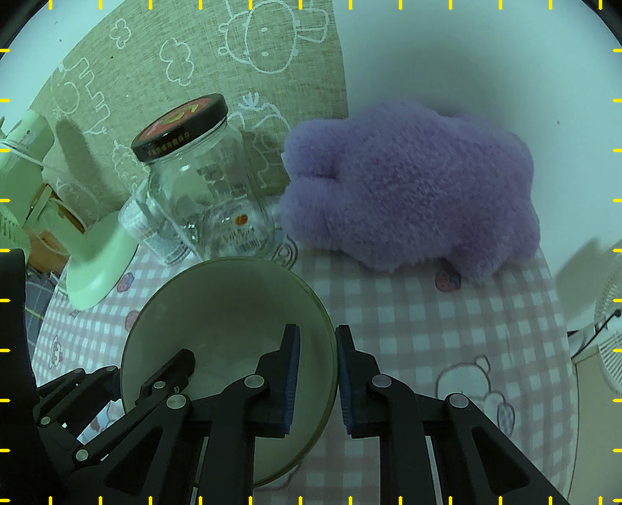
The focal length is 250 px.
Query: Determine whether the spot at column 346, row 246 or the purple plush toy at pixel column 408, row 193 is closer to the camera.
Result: the purple plush toy at pixel column 408, row 193
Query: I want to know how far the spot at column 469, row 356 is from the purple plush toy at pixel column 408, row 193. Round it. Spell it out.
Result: twelve centimetres
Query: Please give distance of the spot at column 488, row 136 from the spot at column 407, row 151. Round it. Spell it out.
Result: seven centimetres
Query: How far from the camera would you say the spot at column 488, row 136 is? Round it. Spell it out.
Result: fourteen centimetres
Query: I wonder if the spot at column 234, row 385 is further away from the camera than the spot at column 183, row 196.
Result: no
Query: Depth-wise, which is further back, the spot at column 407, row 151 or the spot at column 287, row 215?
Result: the spot at column 287, row 215
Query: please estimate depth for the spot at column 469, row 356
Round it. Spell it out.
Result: fifteen centimetres
